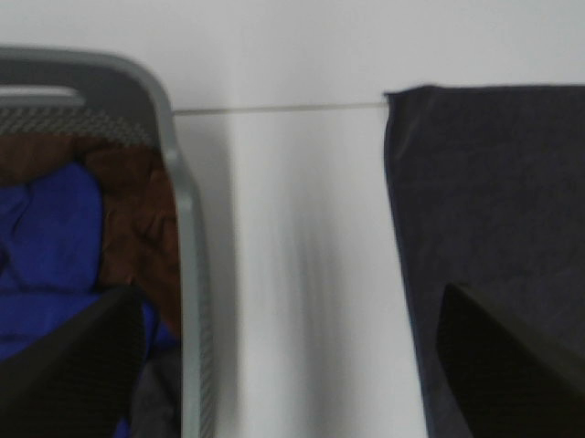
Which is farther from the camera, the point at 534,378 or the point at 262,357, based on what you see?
the point at 262,357

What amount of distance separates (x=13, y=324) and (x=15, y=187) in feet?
0.36

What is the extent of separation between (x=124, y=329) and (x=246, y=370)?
13.30 inches

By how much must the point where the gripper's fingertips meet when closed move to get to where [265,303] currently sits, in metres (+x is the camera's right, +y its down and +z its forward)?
(-0.024, 0.069, 0.313)

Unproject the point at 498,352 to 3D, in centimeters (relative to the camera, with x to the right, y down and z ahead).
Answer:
(4.2, 3.1, 9.2)

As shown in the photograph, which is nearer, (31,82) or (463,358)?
(463,358)

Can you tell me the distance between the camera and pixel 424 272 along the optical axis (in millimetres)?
447

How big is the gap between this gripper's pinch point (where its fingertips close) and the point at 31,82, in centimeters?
28.3

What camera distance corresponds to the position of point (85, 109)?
0.35 metres

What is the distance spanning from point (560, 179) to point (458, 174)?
0.355ft

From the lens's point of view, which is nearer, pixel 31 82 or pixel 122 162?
pixel 31 82

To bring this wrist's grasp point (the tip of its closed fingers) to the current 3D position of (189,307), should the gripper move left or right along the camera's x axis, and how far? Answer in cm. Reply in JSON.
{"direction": "left", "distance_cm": 6.2}

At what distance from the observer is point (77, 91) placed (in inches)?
12.68

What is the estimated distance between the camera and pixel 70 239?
37.6cm

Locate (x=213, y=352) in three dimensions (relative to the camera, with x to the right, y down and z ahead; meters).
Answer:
(-0.070, 0.140, 0.413)

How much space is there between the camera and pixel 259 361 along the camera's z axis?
421mm

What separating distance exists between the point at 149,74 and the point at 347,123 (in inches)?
9.92

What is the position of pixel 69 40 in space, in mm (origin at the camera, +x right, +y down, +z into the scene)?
(-240, -173, 496)

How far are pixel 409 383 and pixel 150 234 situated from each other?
0.27 m

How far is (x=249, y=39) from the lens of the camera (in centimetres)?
50.8

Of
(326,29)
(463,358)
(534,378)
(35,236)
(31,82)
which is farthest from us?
(326,29)

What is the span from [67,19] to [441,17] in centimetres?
42.1

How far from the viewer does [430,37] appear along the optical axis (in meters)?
0.52

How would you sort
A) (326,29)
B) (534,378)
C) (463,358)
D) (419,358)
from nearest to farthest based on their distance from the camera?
(534,378) → (463,358) → (419,358) → (326,29)

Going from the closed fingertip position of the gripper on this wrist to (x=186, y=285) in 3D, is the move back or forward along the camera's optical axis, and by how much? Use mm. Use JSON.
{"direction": "forward", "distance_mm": 160}

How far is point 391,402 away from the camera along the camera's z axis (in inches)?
16.40

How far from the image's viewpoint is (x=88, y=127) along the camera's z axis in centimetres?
37.4
